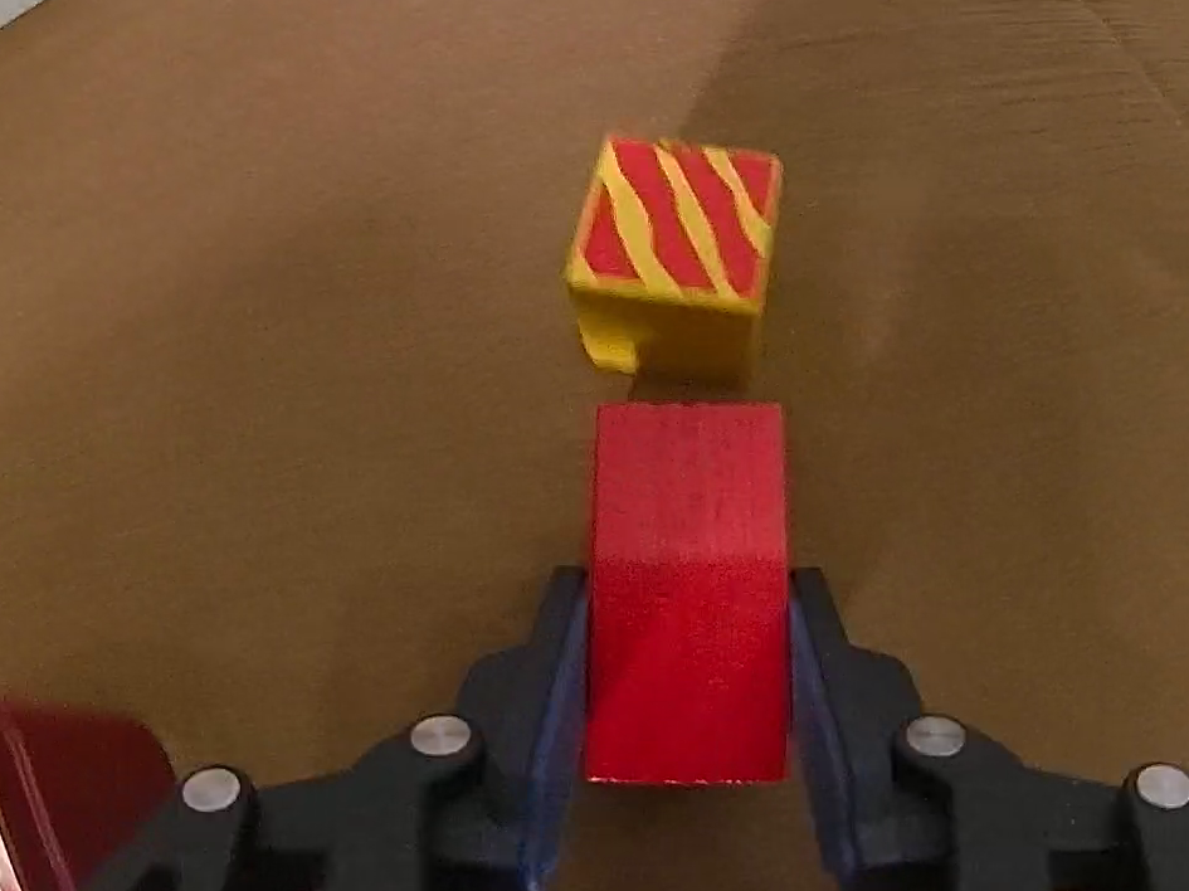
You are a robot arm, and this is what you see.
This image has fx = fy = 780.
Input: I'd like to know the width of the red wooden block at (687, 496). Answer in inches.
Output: 1.1 in
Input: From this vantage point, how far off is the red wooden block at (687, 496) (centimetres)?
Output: 11.6 cm
